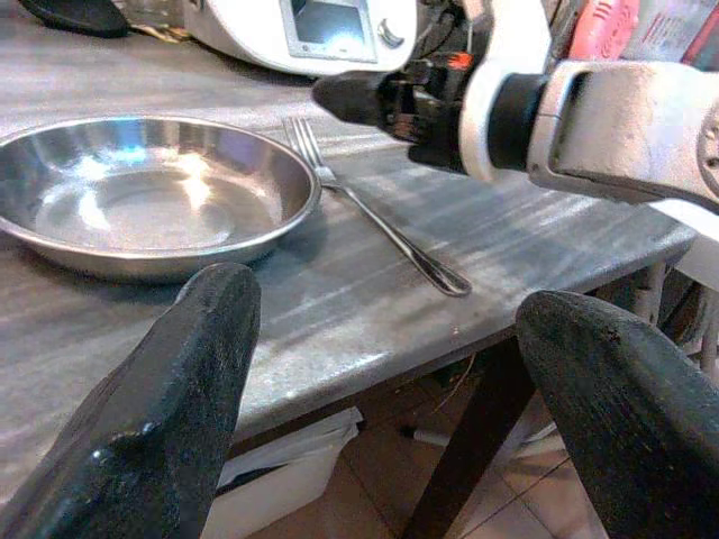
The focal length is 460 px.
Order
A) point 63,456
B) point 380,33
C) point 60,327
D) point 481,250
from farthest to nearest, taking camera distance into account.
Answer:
point 380,33 > point 481,250 > point 60,327 > point 63,456

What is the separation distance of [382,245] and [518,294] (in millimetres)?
82

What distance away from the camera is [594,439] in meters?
0.076

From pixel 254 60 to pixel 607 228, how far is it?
1.285 feet

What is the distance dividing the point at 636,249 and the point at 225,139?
0.299m

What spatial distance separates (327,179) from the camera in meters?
0.330

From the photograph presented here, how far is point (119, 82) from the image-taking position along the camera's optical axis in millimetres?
430

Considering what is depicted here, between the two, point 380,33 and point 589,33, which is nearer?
point 380,33

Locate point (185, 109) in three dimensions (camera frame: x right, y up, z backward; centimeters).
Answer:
(-15.6, 14.1, -39.9)

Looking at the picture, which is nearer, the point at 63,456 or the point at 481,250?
the point at 63,456

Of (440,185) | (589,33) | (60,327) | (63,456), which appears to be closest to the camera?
(63,456)

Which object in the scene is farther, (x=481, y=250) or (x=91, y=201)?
(x=481, y=250)

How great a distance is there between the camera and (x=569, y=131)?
7.81 inches

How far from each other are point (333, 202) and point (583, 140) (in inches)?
6.25

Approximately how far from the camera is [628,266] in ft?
1.046

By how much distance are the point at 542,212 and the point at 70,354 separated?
12.53 inches

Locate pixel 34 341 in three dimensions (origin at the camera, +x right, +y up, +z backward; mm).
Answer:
(-124, -27, -171)

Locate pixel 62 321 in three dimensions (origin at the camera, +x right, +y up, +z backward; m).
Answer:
(-0.120, -0.021, -0.181)

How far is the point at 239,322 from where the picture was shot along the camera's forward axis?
8.8cm

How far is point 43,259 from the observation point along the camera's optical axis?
20.6 cm

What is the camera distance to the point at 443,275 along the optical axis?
25.7cm

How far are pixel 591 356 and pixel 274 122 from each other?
38.5 centimetres

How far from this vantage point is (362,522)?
0.849m
